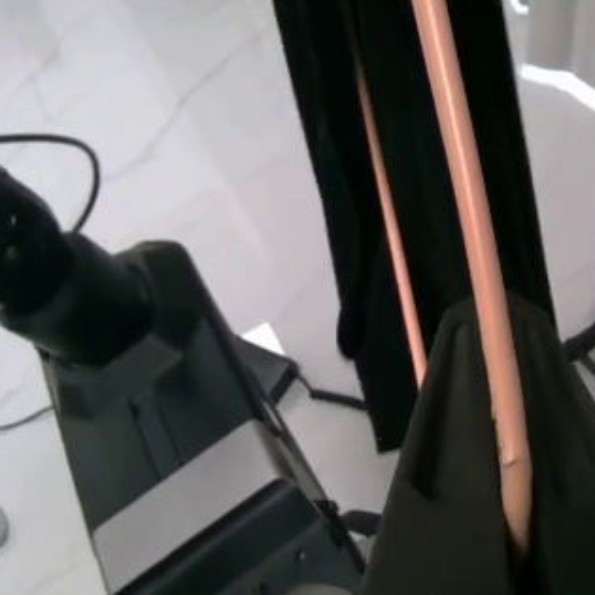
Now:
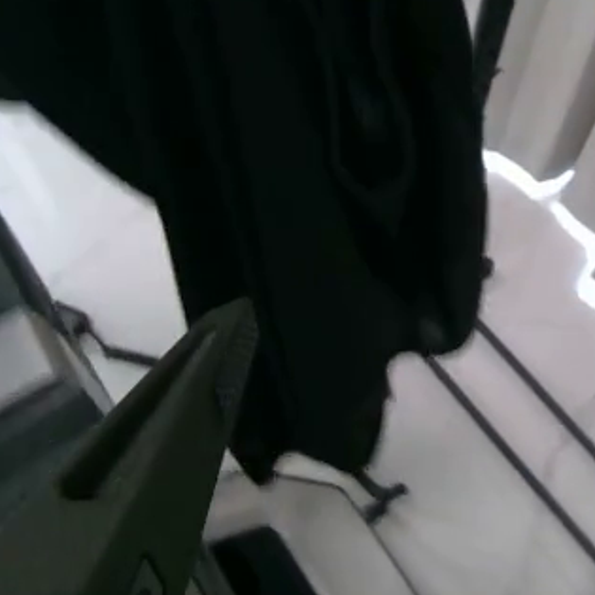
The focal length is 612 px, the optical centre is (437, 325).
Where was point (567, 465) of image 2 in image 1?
out of view
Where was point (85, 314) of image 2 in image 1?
[293, 360]
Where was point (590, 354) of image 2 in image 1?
out of view
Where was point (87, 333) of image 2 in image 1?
[295, 378]
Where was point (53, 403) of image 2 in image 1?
[276, 496]
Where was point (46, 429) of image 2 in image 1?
[274, 523]
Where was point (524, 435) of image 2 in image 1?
out of view
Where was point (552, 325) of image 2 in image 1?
out of view
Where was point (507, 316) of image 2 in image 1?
out of view
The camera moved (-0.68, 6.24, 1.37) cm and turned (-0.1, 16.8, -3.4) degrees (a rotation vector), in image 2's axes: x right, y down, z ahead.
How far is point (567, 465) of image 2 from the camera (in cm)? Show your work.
In image 1: out of view, so can't triangulate
Depth by eye ~ 120.1 cm
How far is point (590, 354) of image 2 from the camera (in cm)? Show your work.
In image 1: out of view, so can't triangulate
Depth by eye ~ 132.8 cm
